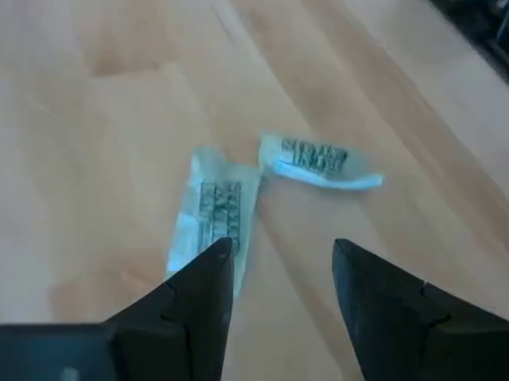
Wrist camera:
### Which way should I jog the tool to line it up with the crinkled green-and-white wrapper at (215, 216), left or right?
left

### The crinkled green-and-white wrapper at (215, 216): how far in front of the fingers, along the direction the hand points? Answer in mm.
32 mm

